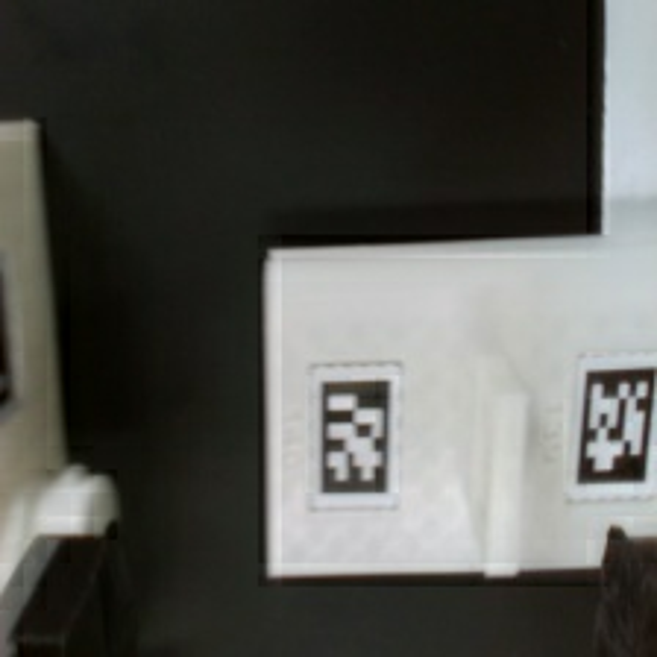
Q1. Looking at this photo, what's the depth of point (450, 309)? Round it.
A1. Approximately 0.13 m.

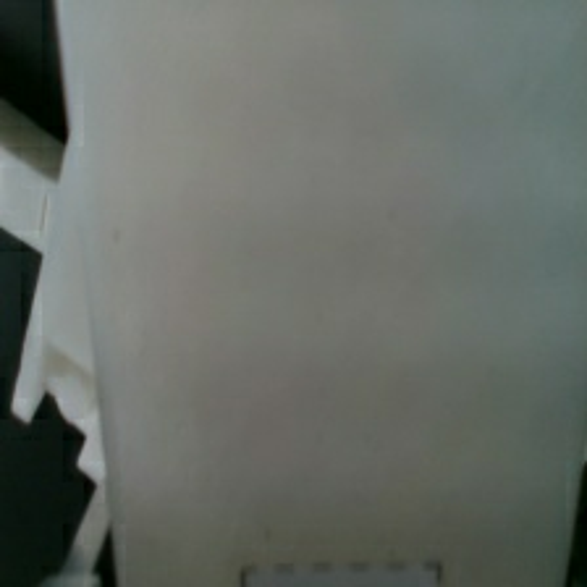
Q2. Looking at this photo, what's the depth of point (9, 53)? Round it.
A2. Approximately 0.19 m.

